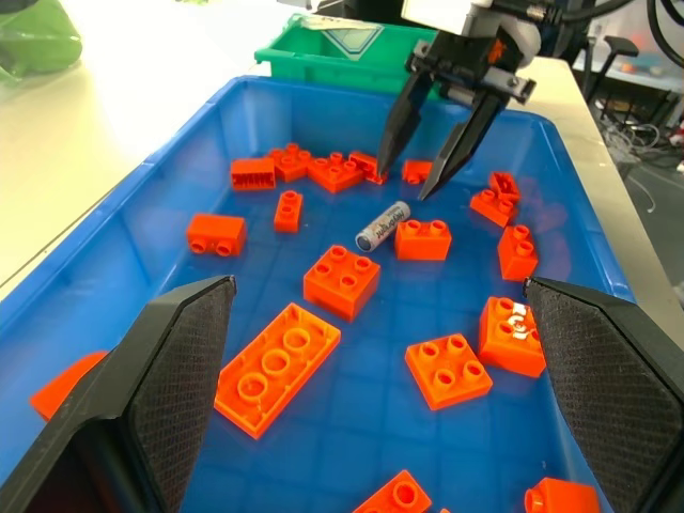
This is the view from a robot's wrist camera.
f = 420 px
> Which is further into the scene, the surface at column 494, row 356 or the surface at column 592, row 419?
The surface at column 494, row 356
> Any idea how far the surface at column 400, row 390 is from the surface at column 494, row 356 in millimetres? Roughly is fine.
About 49 millimeters
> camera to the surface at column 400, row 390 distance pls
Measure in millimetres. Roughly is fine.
About 198 millimeters
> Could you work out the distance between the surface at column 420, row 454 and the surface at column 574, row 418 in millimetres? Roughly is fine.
About 109 millimeters
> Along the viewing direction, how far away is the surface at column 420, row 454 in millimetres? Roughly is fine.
About 176 millimeters
